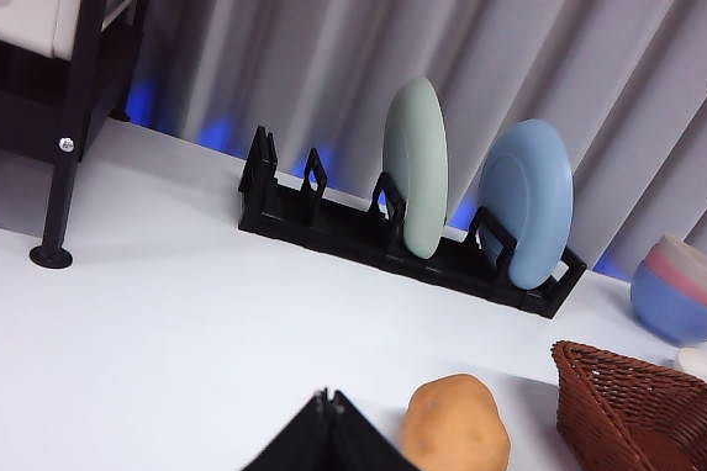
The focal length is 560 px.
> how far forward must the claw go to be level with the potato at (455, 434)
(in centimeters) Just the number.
15.2
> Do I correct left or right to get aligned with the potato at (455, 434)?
right
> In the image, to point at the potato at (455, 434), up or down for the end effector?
down
